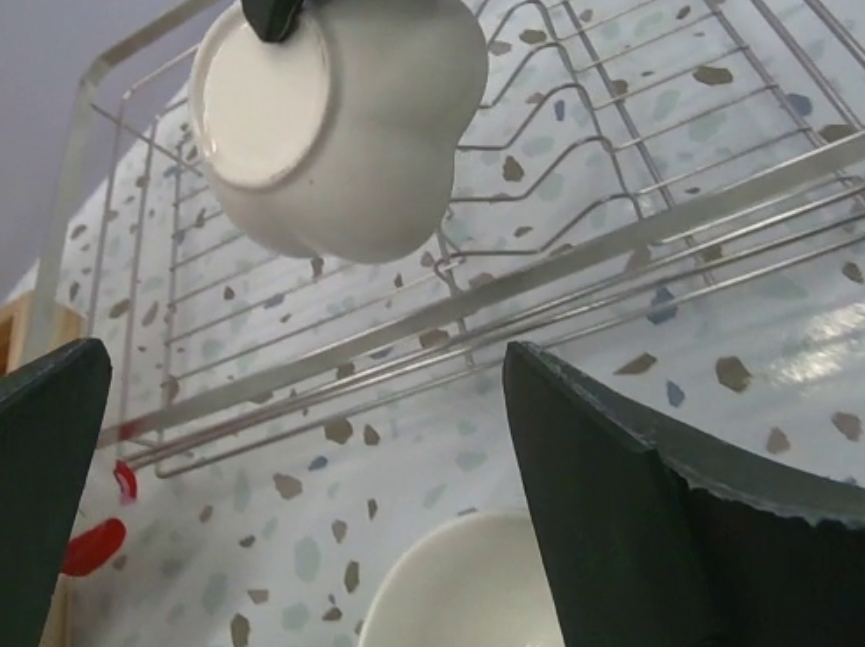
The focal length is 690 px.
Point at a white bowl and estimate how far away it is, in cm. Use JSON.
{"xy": [328, 130], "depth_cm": 17.3}
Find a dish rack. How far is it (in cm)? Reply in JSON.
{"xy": [665, 151], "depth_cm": 35.2}
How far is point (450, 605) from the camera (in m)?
0.233
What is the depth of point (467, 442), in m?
0.328
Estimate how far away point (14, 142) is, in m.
0.606
